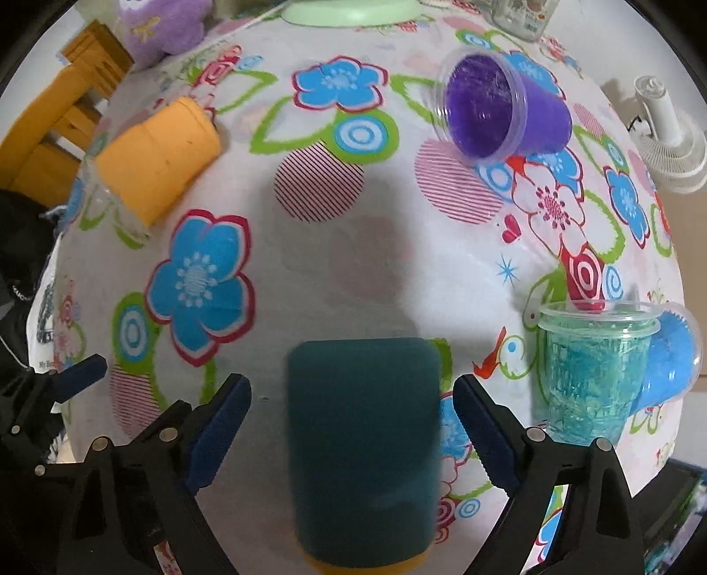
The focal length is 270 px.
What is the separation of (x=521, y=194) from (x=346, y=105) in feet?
0.448

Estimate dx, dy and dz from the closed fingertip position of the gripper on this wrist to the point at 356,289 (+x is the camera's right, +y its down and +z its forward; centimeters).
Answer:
(0.2, -4.3, 1.4)

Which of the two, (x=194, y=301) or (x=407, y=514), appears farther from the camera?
(x=194, y=301)

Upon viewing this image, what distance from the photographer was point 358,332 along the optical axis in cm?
14.0

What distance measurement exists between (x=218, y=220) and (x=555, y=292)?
8.62 inches

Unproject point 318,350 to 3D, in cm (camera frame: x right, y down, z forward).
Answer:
(-1.4, 2.1, 11.8)

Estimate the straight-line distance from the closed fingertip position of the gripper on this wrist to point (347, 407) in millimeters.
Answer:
21

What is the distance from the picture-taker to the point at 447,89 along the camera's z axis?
0.439 ft

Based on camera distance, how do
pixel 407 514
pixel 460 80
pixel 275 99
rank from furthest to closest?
1. pixel 275 99
2. pixel 460 80
3. pixel 407 514

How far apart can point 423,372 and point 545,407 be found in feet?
0.329

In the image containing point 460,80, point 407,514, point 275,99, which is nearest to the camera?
point 407,514

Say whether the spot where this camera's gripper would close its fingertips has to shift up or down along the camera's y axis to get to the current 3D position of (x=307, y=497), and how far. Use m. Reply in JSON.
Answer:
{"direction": "down", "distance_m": 0.055}

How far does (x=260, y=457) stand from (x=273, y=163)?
0.181m

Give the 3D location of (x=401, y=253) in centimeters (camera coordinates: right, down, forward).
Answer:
(2.7, -2.7, 14.4)

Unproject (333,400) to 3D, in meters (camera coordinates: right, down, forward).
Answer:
(-0.007, 0.041, 0.111)

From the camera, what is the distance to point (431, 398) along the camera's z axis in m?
0.109

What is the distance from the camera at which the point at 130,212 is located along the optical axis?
111 mm

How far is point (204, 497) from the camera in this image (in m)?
0.131

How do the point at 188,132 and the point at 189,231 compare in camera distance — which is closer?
the point at 188,132

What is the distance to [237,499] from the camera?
0.131m

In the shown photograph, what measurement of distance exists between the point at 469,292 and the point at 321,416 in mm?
100

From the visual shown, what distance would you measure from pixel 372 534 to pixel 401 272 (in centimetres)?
13.8

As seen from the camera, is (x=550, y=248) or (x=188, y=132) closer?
(x=188, y=132)

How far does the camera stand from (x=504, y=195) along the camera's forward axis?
0.146 metres

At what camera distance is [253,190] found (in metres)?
0.152

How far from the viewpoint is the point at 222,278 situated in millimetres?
146

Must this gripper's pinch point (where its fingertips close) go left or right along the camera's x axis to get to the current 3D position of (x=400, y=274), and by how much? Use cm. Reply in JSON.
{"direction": "right", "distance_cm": 2.5}
